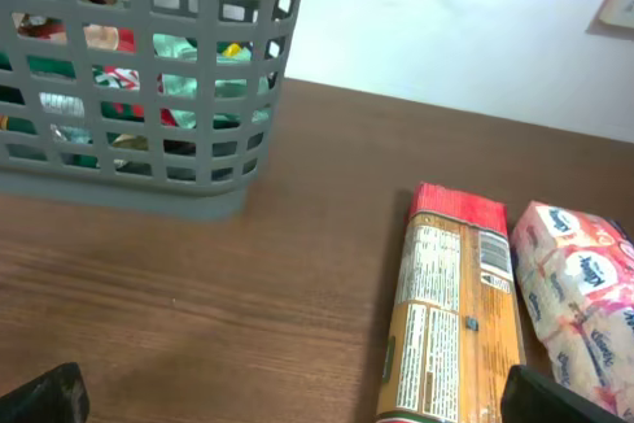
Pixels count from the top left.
Q: How far forward, along the gripper's axis, is the long red-ended pasta packet from the tips of the jaws? A rough figure will do. Reply in plain English.
A: Around 0.13 m forward.
Q: Is the tool tip left of the long red-ended pasta packet? Write 1 for yes and 0 for no.
A: 1
